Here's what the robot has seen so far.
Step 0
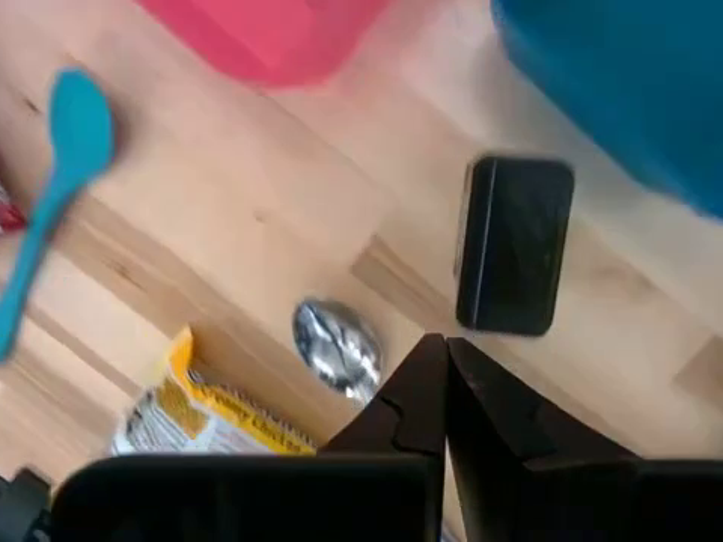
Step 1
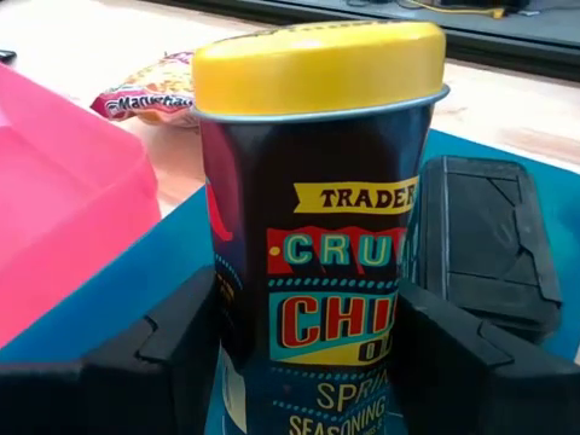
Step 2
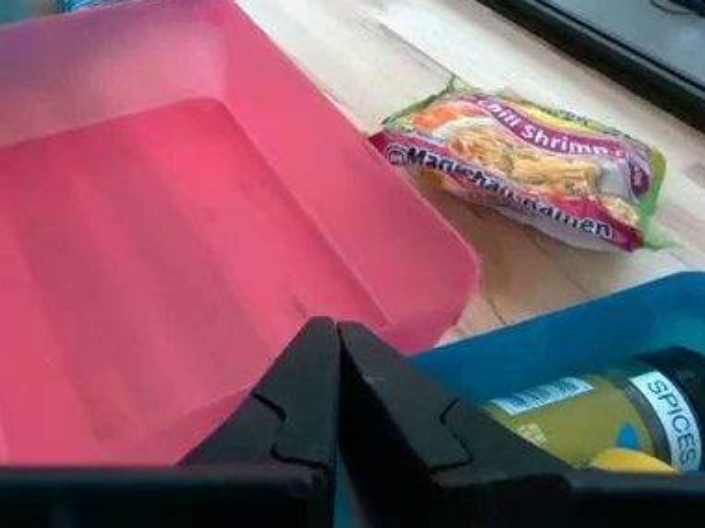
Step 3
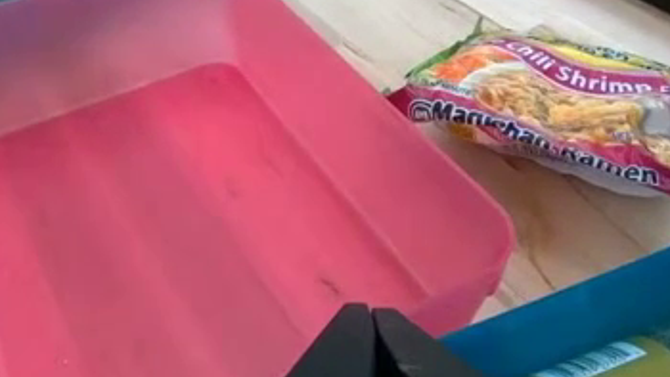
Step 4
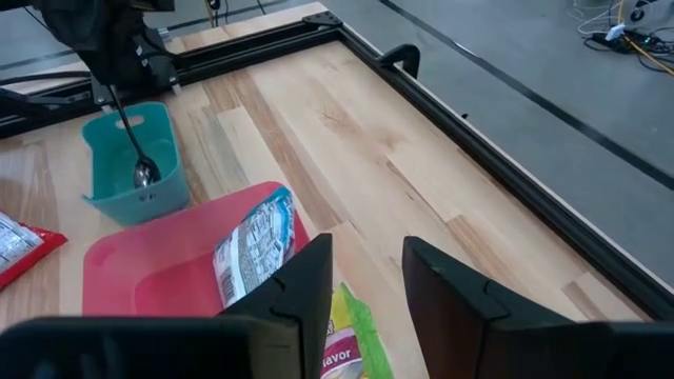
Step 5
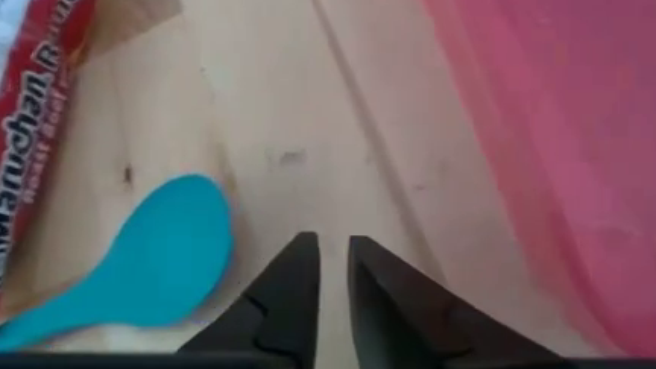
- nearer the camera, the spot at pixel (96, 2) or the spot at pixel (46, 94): The spot at pixel (46, 94).
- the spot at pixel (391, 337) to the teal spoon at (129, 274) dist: 9.0 centimeters.
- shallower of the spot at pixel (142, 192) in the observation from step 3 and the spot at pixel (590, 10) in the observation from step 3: The spot at pixel (142, 192) in the observation from step 3.
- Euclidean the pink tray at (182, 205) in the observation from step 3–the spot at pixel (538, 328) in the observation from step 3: 18.2 centimeters.
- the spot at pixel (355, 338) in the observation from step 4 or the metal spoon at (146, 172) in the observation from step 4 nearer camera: The spot at pixel (355, 338) in the observation from step 4.
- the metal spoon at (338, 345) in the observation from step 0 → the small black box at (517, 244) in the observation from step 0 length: 11.7 centimeters.
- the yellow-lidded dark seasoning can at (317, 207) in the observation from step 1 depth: 6.9 centimeters.
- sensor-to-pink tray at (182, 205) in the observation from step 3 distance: 30.6 centimeters.
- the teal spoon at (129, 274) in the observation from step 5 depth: 13.7 centimeters.
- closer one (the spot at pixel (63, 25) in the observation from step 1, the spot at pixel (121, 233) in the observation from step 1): The spot at pixel (121, 233) in the observation from step 1.
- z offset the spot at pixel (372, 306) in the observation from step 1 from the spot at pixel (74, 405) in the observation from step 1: 4.3 centimeters.
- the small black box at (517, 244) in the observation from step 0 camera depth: 15.3 centimeters.
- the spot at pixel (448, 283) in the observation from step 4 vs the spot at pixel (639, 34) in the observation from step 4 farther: The spot at pixel (639, 34) in the observation from step 4.
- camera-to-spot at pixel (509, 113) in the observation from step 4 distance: 187.3 centimeters.
